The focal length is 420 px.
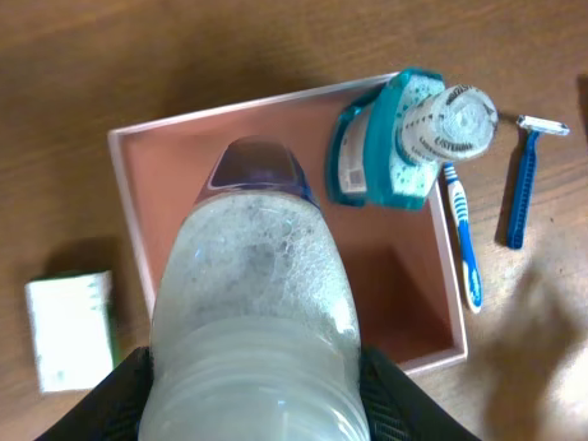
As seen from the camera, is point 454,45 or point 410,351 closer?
point 410,351

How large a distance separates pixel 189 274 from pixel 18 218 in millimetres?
297

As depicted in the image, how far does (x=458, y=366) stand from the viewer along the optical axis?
0.381m

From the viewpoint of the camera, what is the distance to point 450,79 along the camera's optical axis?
0.366m

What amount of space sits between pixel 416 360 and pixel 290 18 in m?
0.280

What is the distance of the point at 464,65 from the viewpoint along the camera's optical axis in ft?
1.207

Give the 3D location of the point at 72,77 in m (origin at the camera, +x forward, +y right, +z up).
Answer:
(0.314, -0.176, 0.114)

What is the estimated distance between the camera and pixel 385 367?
0.081 meters

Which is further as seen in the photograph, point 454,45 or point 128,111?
point 454,45

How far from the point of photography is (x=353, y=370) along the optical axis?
0.083m

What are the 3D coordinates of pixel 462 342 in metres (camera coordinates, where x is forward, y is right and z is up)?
(0.280, 0.110, -0.080)

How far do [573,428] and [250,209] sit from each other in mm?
455

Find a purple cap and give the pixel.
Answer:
(259, 167)

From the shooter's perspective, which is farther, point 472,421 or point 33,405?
point 472,421

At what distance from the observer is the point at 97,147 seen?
319 millimetres

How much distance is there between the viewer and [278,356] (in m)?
0.073

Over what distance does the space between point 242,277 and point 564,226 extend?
0.397 metres

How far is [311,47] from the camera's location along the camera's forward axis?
1.131 feet
